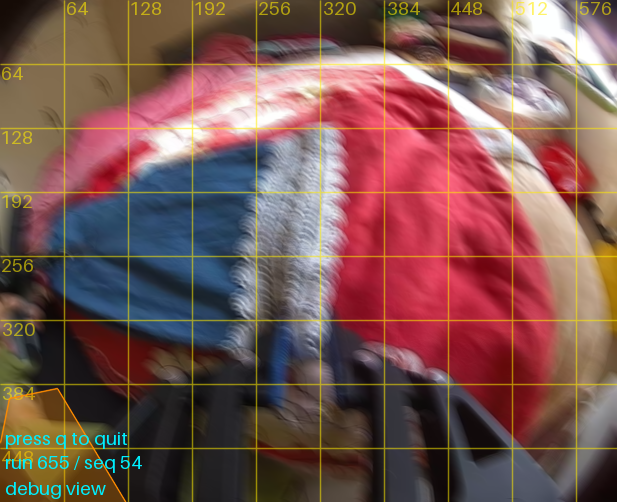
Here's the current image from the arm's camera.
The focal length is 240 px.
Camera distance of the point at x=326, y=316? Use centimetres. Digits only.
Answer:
10.6
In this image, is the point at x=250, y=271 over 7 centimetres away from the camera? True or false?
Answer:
true
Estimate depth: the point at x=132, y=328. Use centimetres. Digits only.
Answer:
14.5
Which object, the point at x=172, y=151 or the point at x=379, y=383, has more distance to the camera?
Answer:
point at x=172, y=151
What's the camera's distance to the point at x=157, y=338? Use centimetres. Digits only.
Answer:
14.8
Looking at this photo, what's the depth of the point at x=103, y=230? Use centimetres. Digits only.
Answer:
22.7
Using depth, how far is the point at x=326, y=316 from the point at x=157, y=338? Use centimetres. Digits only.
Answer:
13.6
